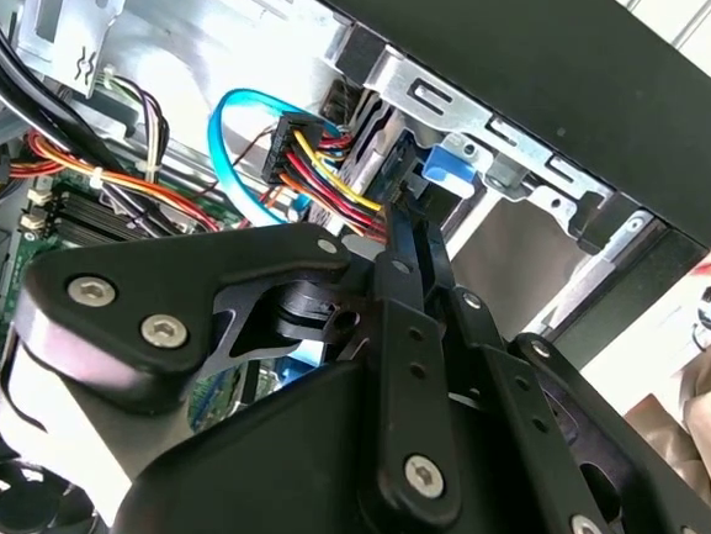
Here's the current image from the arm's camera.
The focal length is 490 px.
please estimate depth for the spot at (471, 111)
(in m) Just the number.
0.13

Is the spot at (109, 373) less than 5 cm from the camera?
no

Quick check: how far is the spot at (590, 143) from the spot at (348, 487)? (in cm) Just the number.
11

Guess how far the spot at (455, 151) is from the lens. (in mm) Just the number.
148

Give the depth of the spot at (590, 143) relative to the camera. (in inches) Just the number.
5

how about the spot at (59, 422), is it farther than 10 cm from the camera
no

